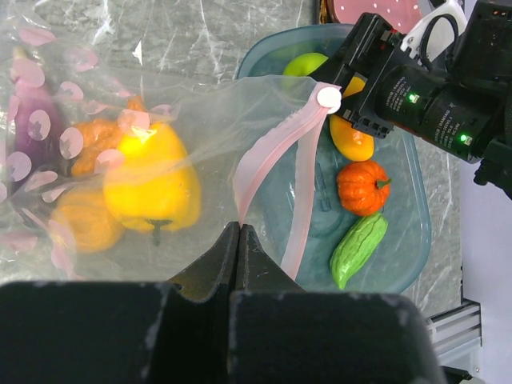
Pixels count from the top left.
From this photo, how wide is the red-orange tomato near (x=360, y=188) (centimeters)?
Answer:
Probably around 7.5 cm.
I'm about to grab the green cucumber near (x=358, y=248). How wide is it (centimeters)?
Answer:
Roughly 4.6 cm.
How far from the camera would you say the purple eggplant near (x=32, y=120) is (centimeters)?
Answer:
About 29.3 cm from the camera.
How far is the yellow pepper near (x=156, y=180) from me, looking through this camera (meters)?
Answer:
I'd say 0.279 m.
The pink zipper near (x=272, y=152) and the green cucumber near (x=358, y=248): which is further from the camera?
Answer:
It would be the green cucumber.
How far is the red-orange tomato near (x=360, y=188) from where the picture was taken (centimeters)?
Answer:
Looks like 43.0 cm.
